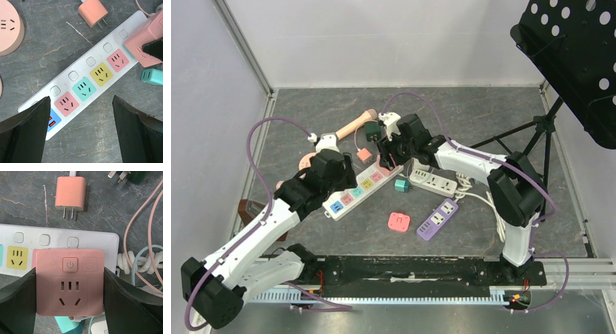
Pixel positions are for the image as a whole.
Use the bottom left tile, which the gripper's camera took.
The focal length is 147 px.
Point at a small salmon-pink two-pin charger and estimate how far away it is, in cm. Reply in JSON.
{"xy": [70, 194], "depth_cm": 20.7}
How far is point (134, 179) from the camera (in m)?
0.199
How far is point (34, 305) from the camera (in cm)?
12.0
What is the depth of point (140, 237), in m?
0.215
